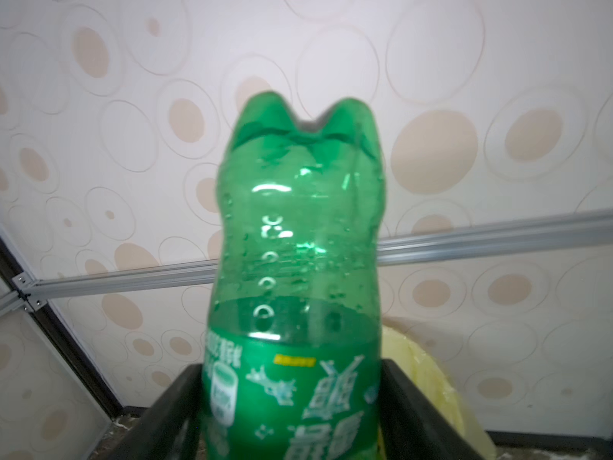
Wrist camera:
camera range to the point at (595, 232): 13.4in.
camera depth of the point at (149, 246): 19.3in.
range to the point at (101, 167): 16.8in.
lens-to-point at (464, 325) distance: 18.5in.
